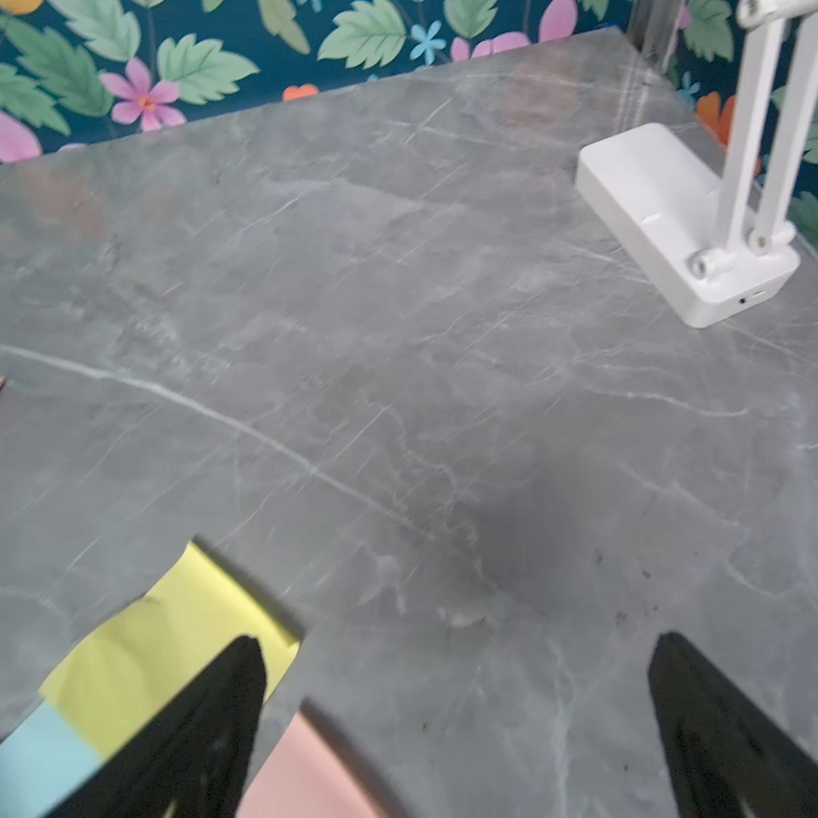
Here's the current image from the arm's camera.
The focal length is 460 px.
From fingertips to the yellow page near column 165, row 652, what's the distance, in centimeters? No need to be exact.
about 17 cm
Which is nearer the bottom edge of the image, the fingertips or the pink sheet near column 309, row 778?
the pink sheet near column 309, row 778
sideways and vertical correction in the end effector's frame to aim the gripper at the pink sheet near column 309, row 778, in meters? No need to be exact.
left: 0.06 m, down: 0.12 m
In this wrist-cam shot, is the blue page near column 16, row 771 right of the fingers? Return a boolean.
false
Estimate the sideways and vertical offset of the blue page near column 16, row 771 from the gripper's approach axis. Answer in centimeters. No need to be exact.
left: 17 cm, down: 12 cm
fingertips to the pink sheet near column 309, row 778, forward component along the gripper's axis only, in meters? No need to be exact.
about 0.04 m
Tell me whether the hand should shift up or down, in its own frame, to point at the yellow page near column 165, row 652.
down
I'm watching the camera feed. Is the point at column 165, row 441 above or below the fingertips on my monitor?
above
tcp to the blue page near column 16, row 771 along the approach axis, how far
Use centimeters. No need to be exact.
about 4 cm
